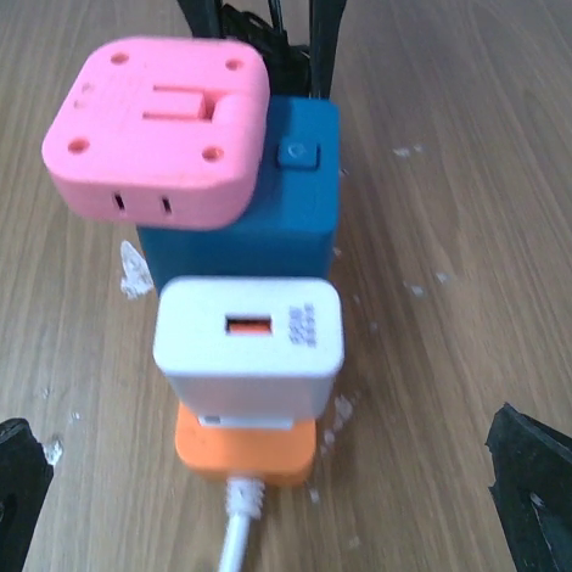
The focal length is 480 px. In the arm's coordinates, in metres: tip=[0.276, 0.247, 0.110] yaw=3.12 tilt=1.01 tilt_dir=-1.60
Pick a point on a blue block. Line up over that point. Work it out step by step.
Blue block: at (282, 236)
Where the gripper would land: (265, 501)
Gap right in the image ≈ 0.005 m
Gap up in the image ≈ 0.056 m
Image right, in the arm's axes = (cos(yaw), sin(yaw)) = (cos(3.12), sin(3.12)) = (-1.000, 0.022)
Image up, in the arm's axes = (-sin(yaw), cos(yaw)) = (-0.022, -1.000)
Move = gap right × image right + gap up × image up = 0.005 × (-1.000, 0.022) + 0.056 × (-0.022, -1.000) = (-0.006, -0.056) m
Target = tip + move = (0.276, 0.247) + (-0.006, -0.056) = (0.270, 0.191) m
Length of the move = √((-0.006)² + (-0.056)²) = 0.056 m
Lined up before moving (within 0.02 m)? 0.056 ≥ 0.02, so no
